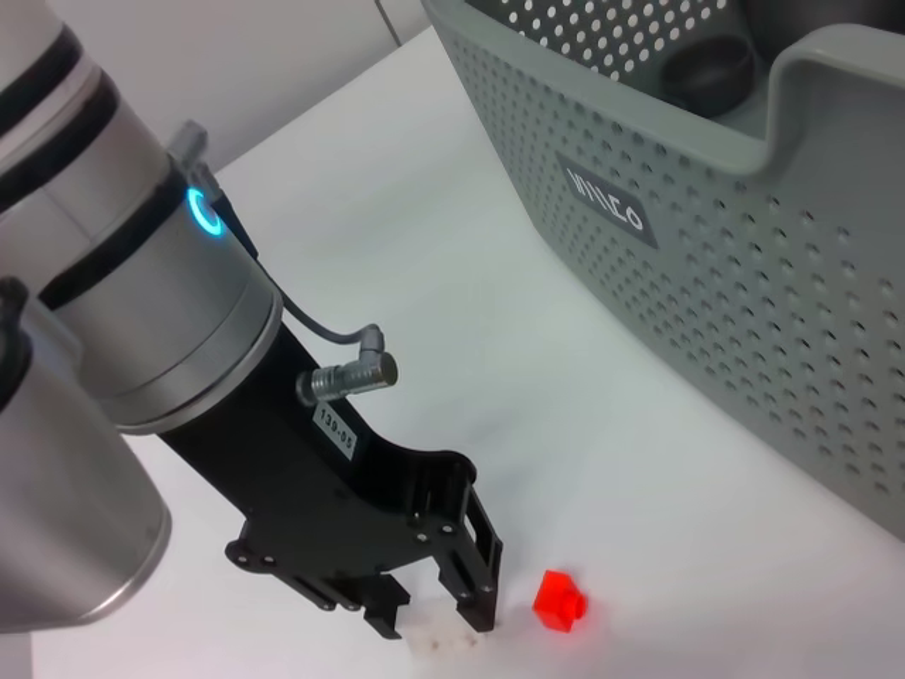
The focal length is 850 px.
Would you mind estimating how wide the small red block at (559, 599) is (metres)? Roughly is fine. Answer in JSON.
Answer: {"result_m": 0.02}
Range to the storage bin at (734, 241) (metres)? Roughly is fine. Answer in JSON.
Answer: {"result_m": 0.23}
